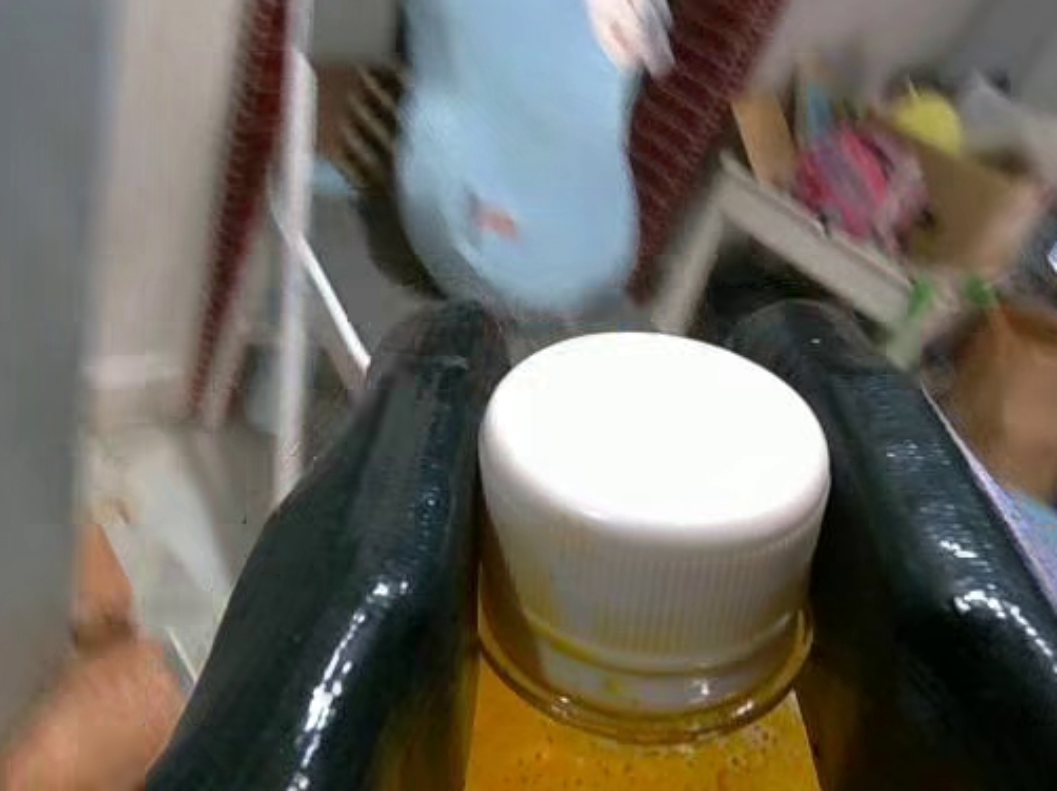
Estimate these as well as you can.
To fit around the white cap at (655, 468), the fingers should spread 2.5 cm.
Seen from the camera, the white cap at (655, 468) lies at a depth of 6.5 cm.
